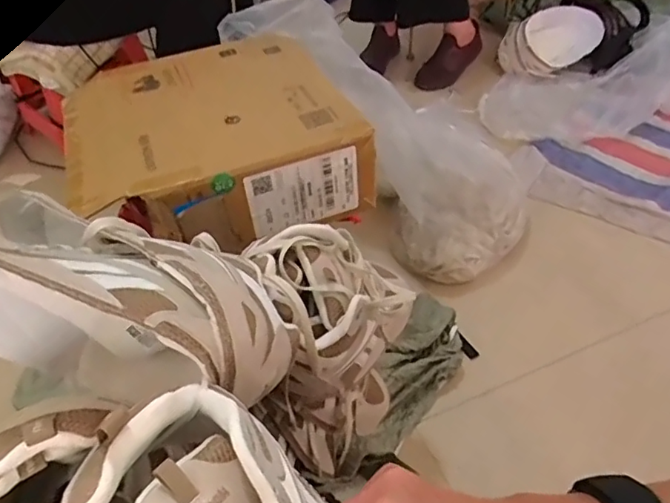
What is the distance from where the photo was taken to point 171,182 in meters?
0.638

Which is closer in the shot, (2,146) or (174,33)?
(174,33)

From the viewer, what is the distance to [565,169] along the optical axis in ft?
3.994

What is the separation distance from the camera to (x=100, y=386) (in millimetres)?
429

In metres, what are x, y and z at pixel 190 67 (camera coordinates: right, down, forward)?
(-0.232, -0.295, 0.848)

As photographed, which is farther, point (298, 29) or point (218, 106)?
point (298, 29)

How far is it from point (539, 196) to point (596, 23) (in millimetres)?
725

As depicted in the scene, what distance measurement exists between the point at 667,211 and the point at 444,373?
640 mm

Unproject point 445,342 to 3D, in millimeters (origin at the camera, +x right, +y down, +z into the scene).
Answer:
(178, 146, 848)

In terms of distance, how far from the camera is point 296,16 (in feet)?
2.964

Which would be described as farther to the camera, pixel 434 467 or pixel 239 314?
pixel 434 467

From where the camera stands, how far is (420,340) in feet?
2.720

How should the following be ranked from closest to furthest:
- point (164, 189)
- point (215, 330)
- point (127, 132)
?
point (215, 330), point (164, 189), point (127, 132)

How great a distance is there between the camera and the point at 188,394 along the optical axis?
31.9 centimetres

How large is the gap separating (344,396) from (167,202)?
312 millimetres

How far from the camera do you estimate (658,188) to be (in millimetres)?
1146

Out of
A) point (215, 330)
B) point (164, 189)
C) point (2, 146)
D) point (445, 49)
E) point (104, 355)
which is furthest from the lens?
point (445, 49)

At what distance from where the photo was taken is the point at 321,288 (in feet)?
1.516

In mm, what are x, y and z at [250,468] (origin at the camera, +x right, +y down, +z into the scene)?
(-43, 112, 272)

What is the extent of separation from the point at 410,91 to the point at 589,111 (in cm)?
46.9

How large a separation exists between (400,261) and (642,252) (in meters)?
0.478

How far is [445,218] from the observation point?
0.949 meters

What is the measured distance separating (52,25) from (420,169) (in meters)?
0.905
